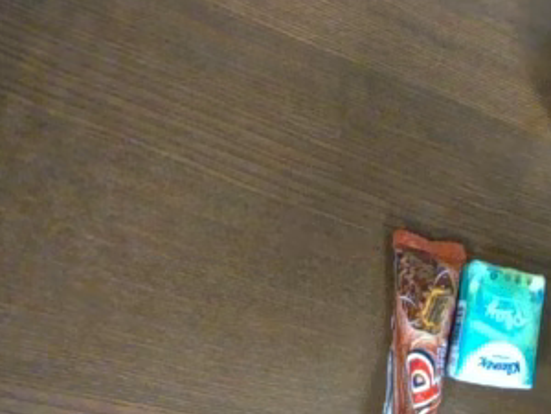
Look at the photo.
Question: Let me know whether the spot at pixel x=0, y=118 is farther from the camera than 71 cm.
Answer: No.

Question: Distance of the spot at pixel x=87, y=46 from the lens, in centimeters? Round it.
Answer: 39 cm.

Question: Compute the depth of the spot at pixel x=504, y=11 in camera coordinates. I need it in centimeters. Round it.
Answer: 42 cm.

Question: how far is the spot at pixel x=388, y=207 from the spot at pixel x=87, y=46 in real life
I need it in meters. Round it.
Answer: 0.21 m.

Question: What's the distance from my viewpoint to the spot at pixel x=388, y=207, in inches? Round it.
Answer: 15 in.

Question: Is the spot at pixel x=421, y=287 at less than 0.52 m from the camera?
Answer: Yes.

